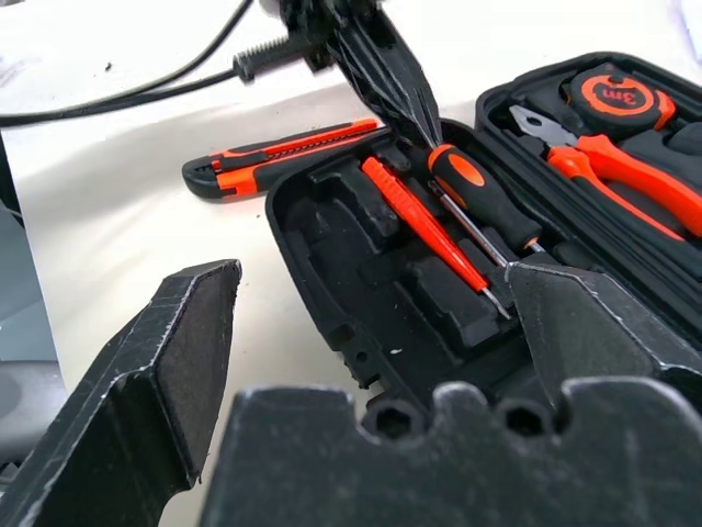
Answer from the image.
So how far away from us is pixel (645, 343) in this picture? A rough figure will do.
6 cm
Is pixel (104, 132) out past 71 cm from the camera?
no
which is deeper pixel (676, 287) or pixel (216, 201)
pixel (216, 201)
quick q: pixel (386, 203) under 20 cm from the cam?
no
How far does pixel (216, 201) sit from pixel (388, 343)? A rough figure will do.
15 cm
